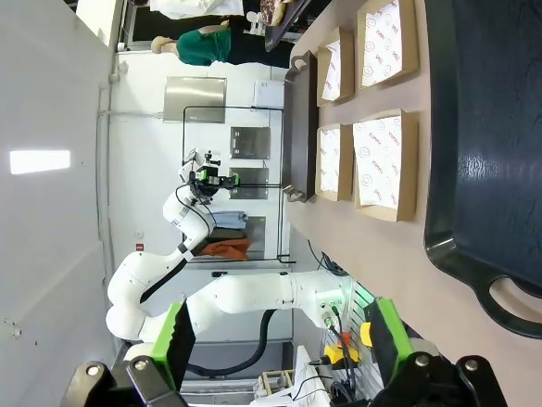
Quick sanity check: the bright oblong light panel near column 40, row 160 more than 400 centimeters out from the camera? No
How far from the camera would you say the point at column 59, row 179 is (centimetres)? 278
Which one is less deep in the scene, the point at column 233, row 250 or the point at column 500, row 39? point at column 500, row 39
